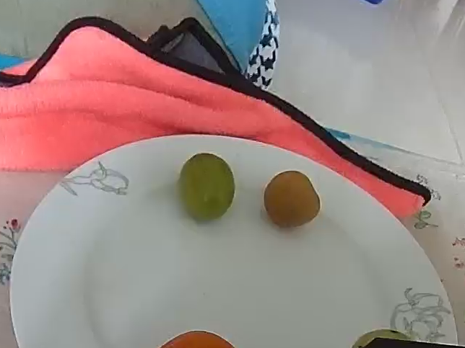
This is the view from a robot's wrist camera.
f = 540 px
Prompt: If the small green fruit at [206, 187] stays put and the brownish fruit at [290, 199] is nudged so they separate, which way is the brownish fruit at [290, 199] nudged, left or right, as the camera sees it?
Response: Right

Prompt: Would swinging the camera right bring the white plate at [124, 292] closer to the middle of the image?
Response: No

Prompt: Filling the blank in 'the small green fruit at [206, 187] is to the ___ of the brownish fruit at [290, 199]', which word makes it true, right or left?
Response: Left

Prompt: Would turning the camera left swing it toward or away from the white plate at [124, 292]?
Response: Toward

